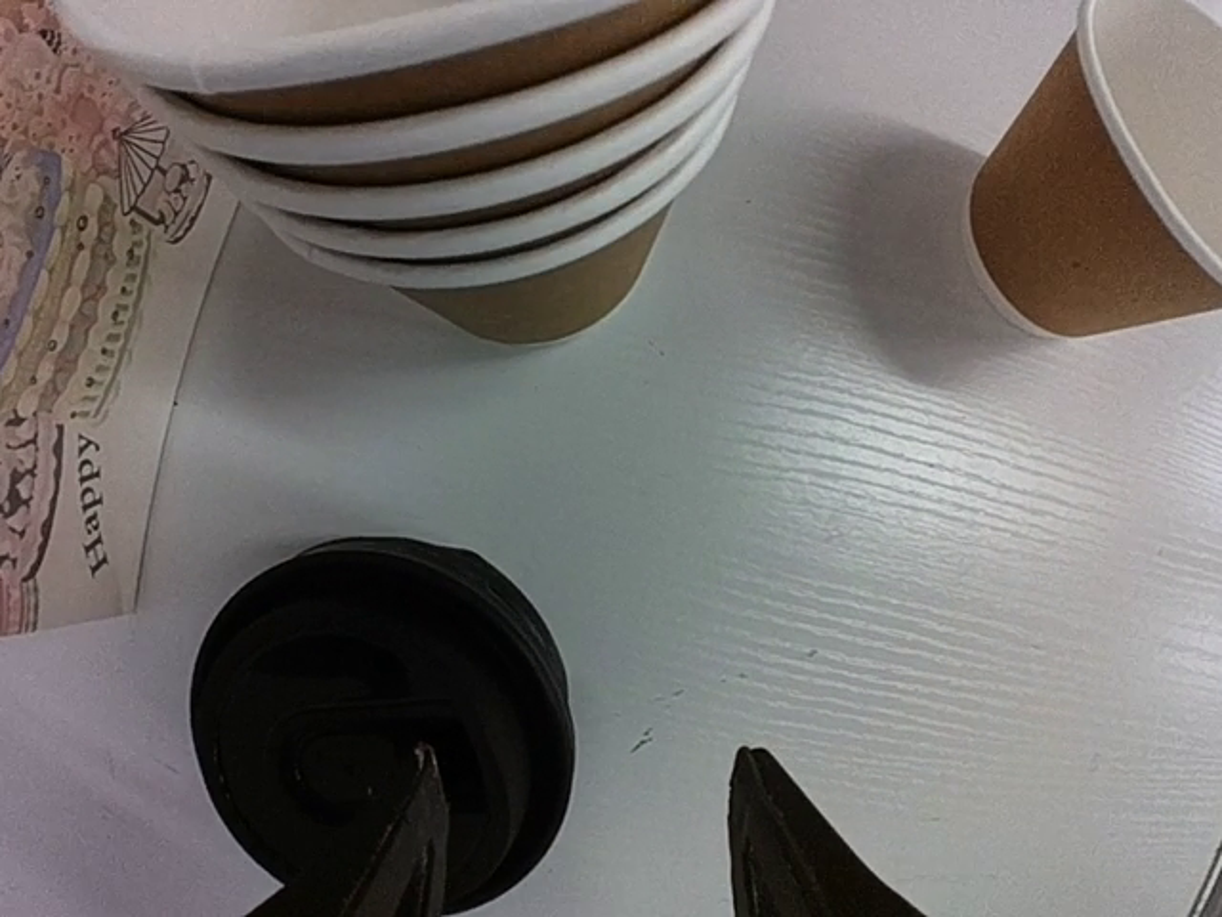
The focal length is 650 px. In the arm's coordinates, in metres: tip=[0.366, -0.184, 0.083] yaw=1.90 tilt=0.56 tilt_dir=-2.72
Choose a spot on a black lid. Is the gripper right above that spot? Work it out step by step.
Black lid: at (375, 648)
Spot straight below the gripper: (609, 674)
Error right in the image ~ -0.042 m
Error up in the image ~ 0.017 m
Image right, in the arm's axes = (cos(yaw), sin(yaw)) = (cos(1.90), sin(1.90)) = (-0.323, 0.946)
Image up, in the arm's axes = (-sin(yaw), cos(yaw)) = (-0.946, -0.323)
Move = error right * image right + error up * image up = -0.042 * (-0.323, 0.946) + 0.017 * (-0.946, -0.323) = (-0.003, -0.045) m
Target = tip + move = (0.366, -0.184) + (-0.003, -0.045) = (0.363, -0.229) m
Length of the move = sqrt((-0.003)**2 + (-0.045)**2) = 0.045 m
Lined up (within 0.02 m)? 0.045 >= 0.02, so no
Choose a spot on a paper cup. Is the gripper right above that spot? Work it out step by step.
Paper cup: at (1096, 201)
Spot straight below the gripper: (609, 674)
Error right in the image ~ 0.111 m
Error up in the image ~ 0.108 m
Image right, in the arm's axes = (cos(yaw), sin(yaw)) = (cos(1.90), sin(1.90)) = (-0.323, 0.946)
Image up, in the arm's axes = (-sin(yaw), cos(yaw)) = (-0.946, -0.323)
Move = error right * image right + error up * image up = 0.111 * (-0.323, 0.946) + 0.108 * (-0.946, -0.323) = (-0.138, 0.070) m
Target = tip + move = (0.366, -0.184) + (-0.138, 0.070) = (0.228, -0.114) m
Length of the move = sqrt((-0.138)**2 + 0.070**2) = 0.155 m
Lined up (within 0.02 m)? 0.155 >= 0.02, so no
